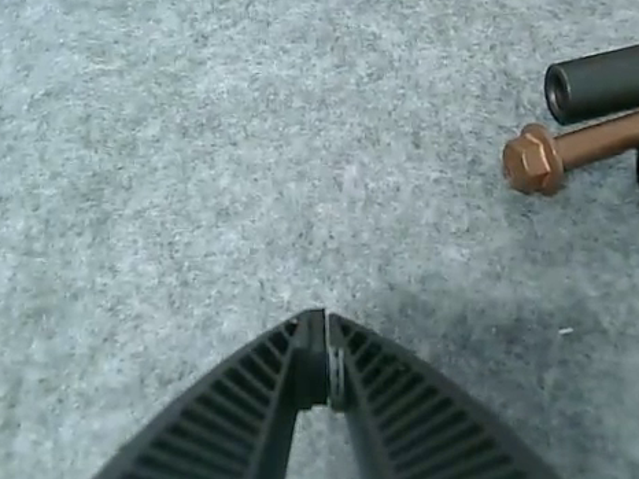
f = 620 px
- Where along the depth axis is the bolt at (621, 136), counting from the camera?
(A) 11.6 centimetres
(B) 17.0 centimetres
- B
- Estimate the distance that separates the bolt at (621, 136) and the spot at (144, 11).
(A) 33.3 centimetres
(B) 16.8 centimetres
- B
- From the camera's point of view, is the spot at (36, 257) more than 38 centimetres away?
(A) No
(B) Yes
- A
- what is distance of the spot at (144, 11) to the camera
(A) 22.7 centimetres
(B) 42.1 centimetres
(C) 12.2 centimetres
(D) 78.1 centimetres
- A
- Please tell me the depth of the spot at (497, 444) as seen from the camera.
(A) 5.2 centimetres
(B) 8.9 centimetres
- B
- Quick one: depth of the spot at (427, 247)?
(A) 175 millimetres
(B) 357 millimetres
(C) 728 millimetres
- A
